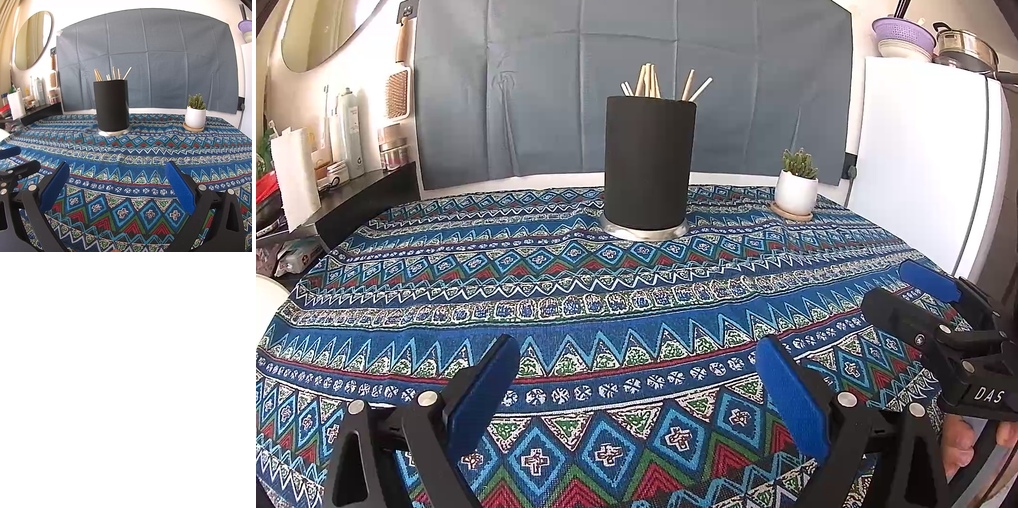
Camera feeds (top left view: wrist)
From the lens, the white pot at pixel (195,114) is about 34.1 centimeters away.
Between the white pot at pixel (195,114) and point (144,178), the distance is 27.6 centimeters.
The wooden hairbrush at pixel (53,74) is at a depth of 64.9 centimeters.
The distance from the camera to point (146,86) is 60.0 centimeters.
Of point (160,135) and point (61,75), the shallower in depth is point (160,135).
Point (107,37) has a depth from the camera of 53.3 centimeters.
Measured point to point, point (103,126) and point (45,143) are 19.9 centimeters apart.
